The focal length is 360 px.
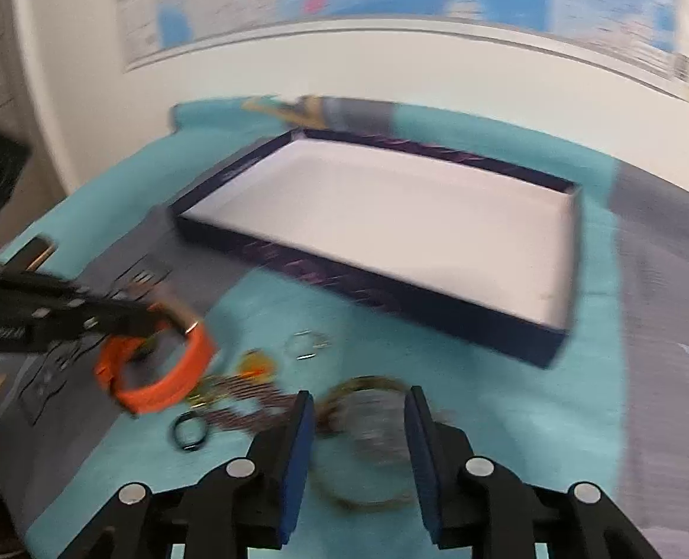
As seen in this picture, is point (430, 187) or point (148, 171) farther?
point (148, 171)

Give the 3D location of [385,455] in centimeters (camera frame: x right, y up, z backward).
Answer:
(1.8, -7.8, -14.6)

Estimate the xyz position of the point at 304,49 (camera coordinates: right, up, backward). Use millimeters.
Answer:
(-55, 307, -410)

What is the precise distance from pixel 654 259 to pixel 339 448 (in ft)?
0.956

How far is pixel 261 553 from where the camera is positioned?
4.52 inches

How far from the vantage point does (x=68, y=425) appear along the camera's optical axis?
0.525ft

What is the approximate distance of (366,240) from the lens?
0.860 feet

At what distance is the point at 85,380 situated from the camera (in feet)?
0.607

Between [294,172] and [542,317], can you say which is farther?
[294,172]

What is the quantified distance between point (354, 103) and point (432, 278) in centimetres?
29.1

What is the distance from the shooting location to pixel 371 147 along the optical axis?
1.153 feet

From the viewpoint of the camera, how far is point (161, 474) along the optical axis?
14.2 centimetres

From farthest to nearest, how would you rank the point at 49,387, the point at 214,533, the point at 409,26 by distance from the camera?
the point at 409,26 → the point at 49,387 → the point at 214,533

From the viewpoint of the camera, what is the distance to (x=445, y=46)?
1.070 ft

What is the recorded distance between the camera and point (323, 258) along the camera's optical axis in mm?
206

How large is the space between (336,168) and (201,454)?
11.41 inches

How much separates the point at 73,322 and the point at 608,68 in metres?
0.465
